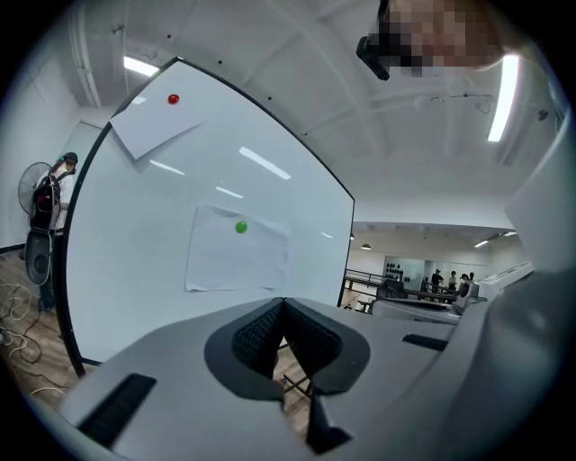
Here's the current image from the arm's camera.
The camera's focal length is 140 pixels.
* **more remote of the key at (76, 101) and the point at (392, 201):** not found
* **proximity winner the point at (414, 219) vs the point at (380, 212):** the point at (414, 219)
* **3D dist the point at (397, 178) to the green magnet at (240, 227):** 347 centimeters
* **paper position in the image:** (236, 261)
